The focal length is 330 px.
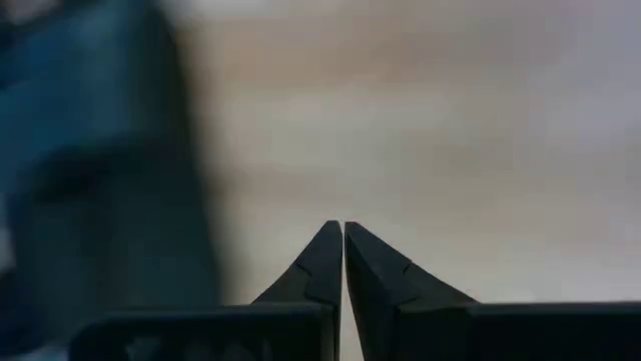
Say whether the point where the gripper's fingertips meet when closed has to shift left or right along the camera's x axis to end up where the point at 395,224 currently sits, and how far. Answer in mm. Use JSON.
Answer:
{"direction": "right", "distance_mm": 26}

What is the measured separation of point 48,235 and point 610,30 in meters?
0.28

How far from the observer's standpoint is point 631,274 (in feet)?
0.40

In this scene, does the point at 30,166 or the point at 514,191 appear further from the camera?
the point at 30,166

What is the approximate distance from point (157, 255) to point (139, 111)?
0.08 meters

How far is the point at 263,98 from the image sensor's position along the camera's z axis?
17.6 cm

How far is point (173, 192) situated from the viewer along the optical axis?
7.16 inches

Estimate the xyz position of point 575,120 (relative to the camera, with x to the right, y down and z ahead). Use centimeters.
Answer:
(9.7, -2.3, 12.1)

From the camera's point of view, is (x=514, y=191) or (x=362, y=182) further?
(x=362, y=182)

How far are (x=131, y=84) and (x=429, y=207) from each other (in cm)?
16.3

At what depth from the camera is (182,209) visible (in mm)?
185

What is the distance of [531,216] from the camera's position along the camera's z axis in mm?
133

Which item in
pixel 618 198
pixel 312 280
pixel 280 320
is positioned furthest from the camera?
pixel 618 198

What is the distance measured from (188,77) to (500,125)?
170mm

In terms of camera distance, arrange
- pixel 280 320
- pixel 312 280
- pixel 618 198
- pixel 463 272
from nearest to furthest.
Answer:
pixel 280 320 → pixel 312 280 → pixel 618 198 → pixel 463 272

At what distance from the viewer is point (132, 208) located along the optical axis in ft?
0.58

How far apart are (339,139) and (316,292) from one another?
4.30 inches

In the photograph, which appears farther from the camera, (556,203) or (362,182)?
(362,182)

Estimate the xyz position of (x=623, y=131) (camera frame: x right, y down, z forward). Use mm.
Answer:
(110, -18, 116)

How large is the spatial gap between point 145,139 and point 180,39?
66 millimetres

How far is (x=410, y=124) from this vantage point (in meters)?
0.15

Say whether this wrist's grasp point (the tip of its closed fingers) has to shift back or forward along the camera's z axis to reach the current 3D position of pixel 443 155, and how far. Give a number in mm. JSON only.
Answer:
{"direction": "forward", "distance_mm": 34}

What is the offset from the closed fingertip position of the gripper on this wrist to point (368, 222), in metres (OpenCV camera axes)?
(0.014, 0.002, 0.054)

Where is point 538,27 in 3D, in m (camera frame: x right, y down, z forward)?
(0.082, -0.058, 0.120)

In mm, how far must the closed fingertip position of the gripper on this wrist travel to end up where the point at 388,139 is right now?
61

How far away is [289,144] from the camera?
174 mm

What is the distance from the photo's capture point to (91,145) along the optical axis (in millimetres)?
170
